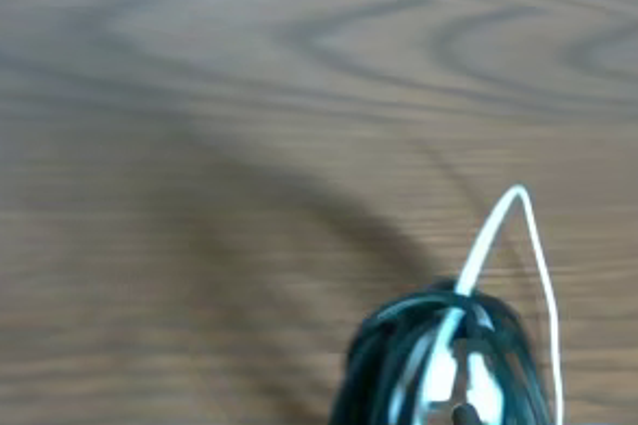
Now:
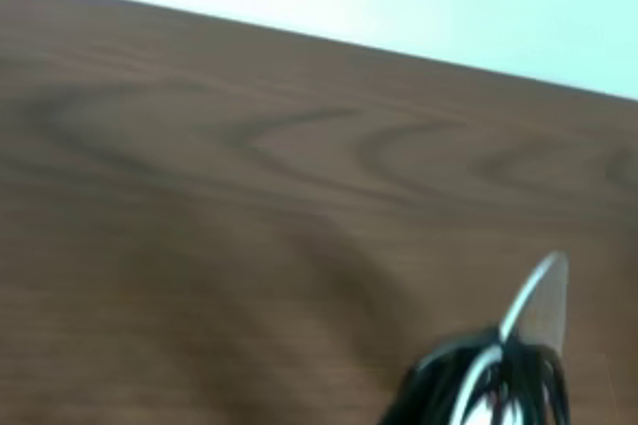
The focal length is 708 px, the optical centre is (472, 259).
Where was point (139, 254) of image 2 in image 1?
[211, 168]
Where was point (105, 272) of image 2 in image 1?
[177, 188]
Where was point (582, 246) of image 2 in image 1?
out of view
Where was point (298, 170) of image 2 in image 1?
[370, 69]
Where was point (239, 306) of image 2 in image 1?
[320, 218]
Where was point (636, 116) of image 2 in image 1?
out of view
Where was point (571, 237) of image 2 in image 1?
out of view
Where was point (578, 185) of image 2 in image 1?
out of view
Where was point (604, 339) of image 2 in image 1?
out of view
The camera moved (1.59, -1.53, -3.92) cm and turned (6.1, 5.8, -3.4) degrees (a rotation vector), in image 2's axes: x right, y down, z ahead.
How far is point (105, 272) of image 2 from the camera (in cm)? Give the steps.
In image 1: (177, 188)
Lens distortion: small
Corrected for the turn = (177, 188) rotated by (-6.1, -5.8, 3.4) degrees = (94, 242)
Shift in y = 242 - 272 = -30 px
Pixels from centre = 242 - 259 = -17 px
Depth = (focal length · move down - pixels from centre · move ahead) / shift = (708 · (-1.53) - (-17) · (-3.92)) / (-30) = (-1083.24 - 66.64) / (-30) = -1149.88 / (-30) = 38.3 cm
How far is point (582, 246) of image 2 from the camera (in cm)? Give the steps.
In image 1: out of view, so can't triangulate
Depth ≈ 57.3 cm
